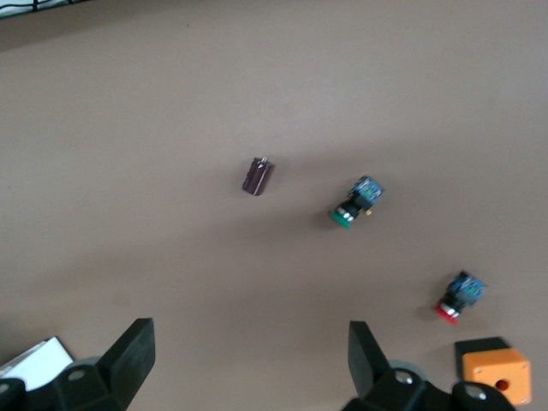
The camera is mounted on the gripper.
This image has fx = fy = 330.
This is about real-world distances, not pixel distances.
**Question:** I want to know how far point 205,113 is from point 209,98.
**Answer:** 22 millimetres

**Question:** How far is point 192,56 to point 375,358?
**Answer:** 476 millimetres

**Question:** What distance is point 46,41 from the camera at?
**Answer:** 484 millimetres

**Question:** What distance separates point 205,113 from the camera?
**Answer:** 490 millimetres

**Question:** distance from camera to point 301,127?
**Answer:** 486 millimetres

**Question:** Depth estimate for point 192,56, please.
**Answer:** 476 millimetres

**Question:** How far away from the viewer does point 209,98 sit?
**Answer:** 486 millimetres

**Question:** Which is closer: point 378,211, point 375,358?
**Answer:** point 375,358

